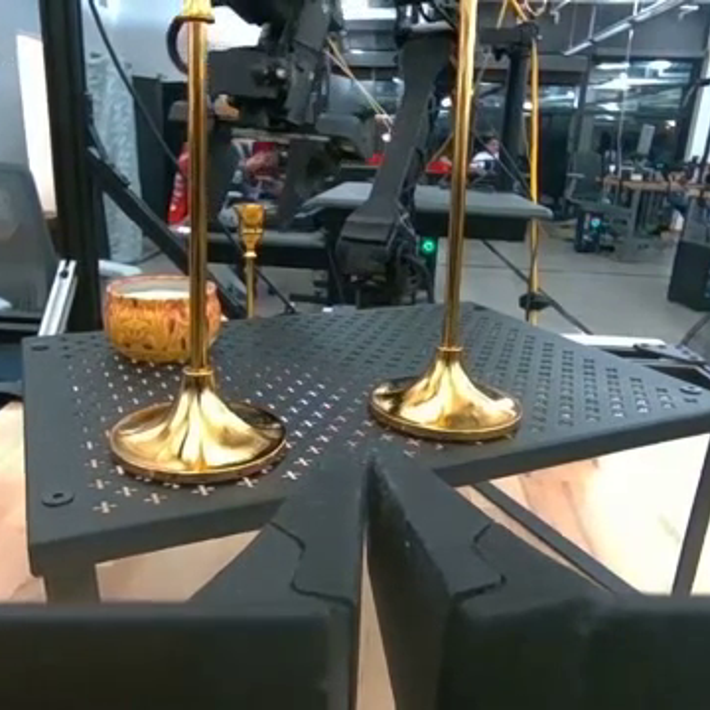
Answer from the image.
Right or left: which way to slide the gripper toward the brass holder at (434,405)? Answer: To grasp the brass holder at (434,405), the jaws have to slide right.
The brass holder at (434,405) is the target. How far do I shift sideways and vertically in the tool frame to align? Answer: Aligning the claw with the brass holder at (434,405) in the gripper frame takes 1.7in right and 2.2in down.
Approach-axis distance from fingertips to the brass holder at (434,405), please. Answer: Ignoring sideways offset, the brass holder at (434,405) is ahead of the fingertips along the gripper's axis by 5.9in.
